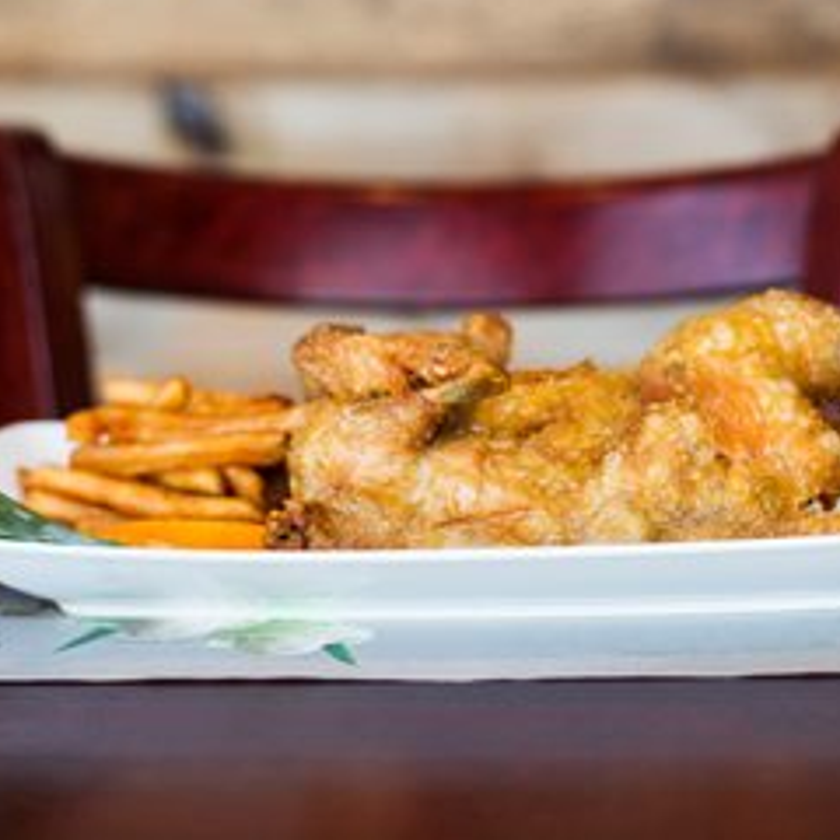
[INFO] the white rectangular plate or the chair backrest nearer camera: the white rectangular plate
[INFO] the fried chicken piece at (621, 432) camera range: 42.5 inches
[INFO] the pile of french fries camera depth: 44.7 inches
